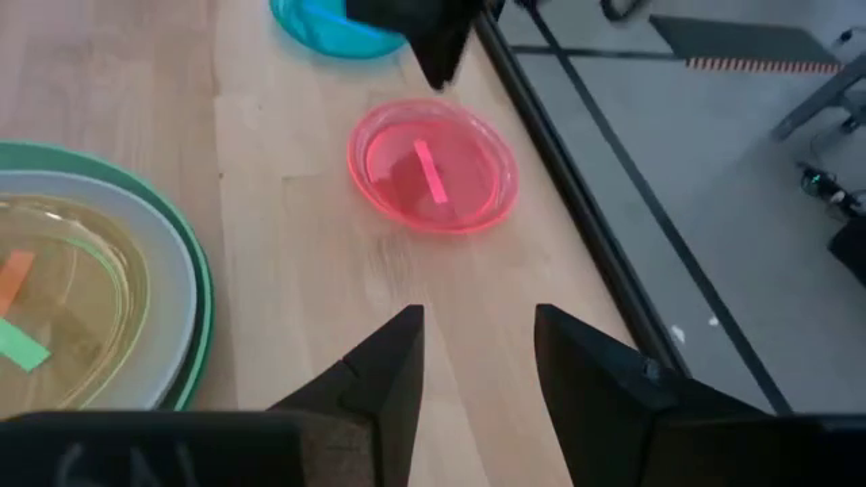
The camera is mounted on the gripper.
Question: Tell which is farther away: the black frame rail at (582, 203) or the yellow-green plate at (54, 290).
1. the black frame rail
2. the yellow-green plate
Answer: 1

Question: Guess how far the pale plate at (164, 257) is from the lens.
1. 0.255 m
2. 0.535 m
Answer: 1

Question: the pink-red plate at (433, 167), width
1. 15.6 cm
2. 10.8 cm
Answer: 1

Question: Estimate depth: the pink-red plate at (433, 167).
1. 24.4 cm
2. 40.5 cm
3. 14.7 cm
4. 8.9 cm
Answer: 2

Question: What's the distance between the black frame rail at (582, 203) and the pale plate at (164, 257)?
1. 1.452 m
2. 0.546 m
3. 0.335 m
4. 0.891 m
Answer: 3

